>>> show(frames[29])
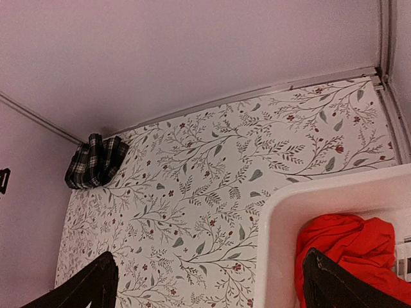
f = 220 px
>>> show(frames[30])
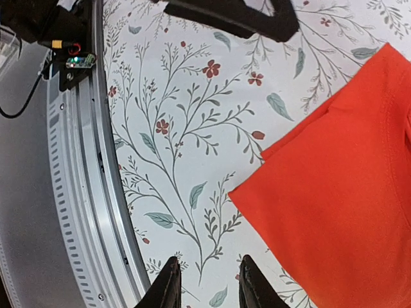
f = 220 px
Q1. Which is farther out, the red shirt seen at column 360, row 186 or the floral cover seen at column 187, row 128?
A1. The floral cover.

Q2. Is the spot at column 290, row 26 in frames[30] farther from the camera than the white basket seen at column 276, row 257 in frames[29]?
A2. No.

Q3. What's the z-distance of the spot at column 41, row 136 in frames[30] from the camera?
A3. 11.6 in.

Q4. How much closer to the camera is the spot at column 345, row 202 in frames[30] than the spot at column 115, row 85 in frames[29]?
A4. 17.0 in.

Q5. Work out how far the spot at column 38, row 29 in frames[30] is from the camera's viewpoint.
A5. 7.9 in.

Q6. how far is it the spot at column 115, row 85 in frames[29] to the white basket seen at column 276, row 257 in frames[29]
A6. 22.8 in.

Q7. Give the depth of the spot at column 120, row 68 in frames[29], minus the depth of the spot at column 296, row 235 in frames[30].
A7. 14.1 in.

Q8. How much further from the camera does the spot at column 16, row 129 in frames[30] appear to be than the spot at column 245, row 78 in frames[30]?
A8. 5.5 in.

